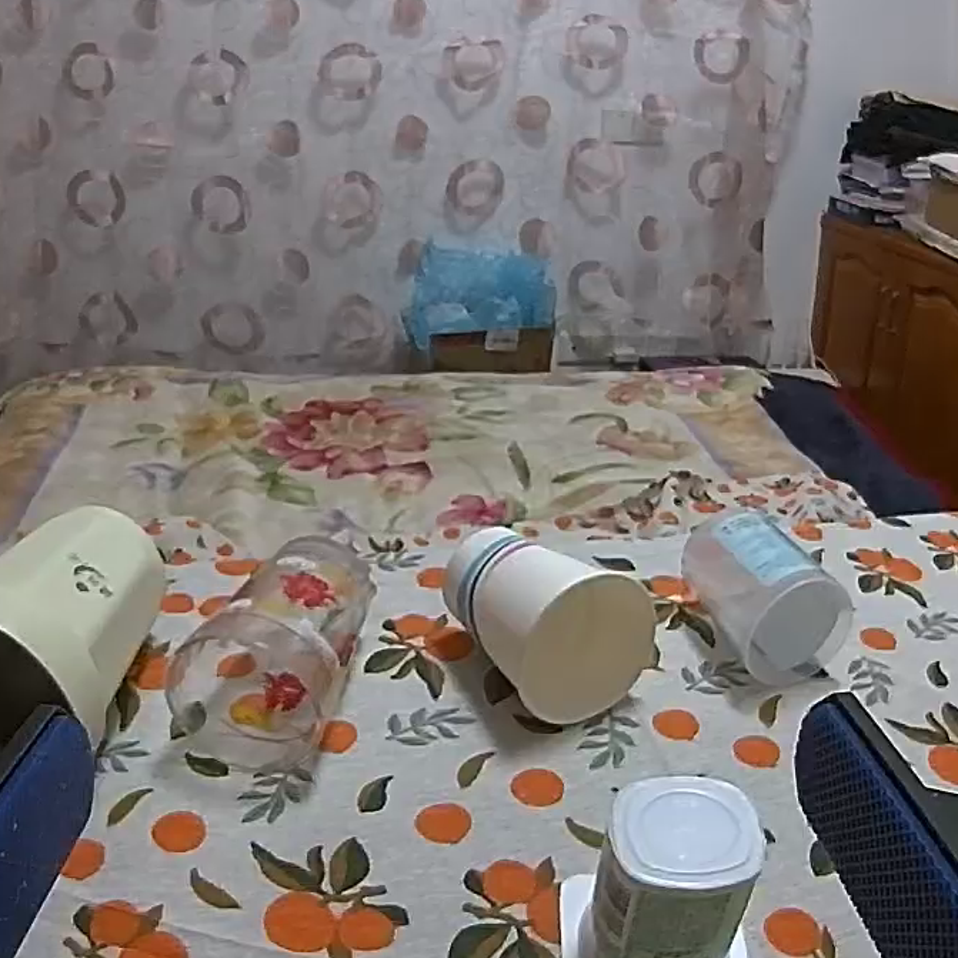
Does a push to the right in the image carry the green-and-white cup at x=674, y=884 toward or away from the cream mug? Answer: away from
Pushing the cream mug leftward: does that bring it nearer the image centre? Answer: no
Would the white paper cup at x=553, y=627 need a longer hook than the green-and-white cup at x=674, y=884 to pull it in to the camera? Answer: yes
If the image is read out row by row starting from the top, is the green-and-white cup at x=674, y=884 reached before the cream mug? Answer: no
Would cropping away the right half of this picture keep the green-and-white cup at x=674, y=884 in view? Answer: no
